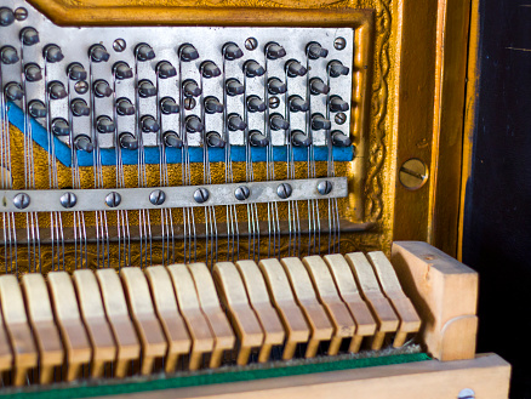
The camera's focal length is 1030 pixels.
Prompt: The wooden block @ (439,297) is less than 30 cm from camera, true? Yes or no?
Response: no

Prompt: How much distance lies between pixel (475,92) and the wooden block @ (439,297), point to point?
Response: 14.5 cm

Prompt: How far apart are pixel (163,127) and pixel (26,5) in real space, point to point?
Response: 10.1 cm

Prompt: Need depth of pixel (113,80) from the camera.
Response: 57.1 cm

